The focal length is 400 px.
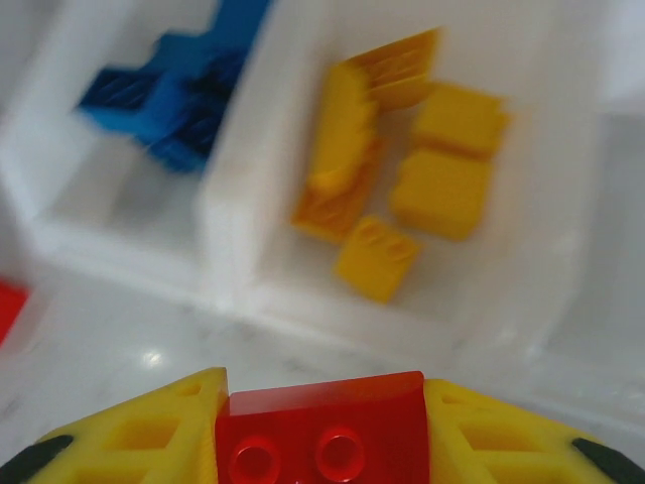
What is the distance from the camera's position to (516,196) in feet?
0.56

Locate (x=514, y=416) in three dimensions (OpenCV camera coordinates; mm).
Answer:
(34, 31, 70)

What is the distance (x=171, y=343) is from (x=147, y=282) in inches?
1.73

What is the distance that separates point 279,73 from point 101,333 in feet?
0.59

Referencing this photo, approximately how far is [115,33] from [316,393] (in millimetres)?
236

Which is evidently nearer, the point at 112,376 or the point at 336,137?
the point at 336,137

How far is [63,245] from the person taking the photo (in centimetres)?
20.6

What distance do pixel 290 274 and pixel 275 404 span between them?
149 millimetres

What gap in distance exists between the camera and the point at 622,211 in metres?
0.21

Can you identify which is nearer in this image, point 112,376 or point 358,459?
point 358,459

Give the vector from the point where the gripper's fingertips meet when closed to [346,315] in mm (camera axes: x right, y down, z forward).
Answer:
(10, -6, 80)

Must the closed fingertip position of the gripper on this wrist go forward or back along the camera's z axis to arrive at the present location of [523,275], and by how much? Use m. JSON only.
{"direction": "forward", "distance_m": 0.046}

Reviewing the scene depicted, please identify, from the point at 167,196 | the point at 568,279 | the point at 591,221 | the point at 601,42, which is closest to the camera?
the point at 568,279

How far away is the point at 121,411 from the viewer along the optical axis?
71 millimetres

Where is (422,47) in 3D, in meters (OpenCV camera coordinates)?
(0.052, -0.102, 0.204)

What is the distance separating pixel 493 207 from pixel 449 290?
49 mm

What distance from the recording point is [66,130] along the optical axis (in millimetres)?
207

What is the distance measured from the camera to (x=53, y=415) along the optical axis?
223 mm

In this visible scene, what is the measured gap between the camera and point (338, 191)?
214mm

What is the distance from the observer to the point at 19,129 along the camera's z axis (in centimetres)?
18.5

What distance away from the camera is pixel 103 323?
0.23 meters

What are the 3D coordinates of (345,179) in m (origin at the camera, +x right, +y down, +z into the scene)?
(0.012, -0.034, 0.206)

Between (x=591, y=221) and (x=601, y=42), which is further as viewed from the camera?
(x=591, y=221)

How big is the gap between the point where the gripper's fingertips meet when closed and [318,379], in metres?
0.12

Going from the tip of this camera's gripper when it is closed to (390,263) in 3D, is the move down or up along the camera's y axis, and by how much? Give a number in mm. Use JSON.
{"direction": "up", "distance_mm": 27}

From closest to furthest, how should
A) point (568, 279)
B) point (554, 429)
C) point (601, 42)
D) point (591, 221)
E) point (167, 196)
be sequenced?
point (554, 429) → point (568, 279) → point (601, 42) → point (591, 221) → point (167, 196)

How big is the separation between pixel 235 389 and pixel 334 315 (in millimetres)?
96
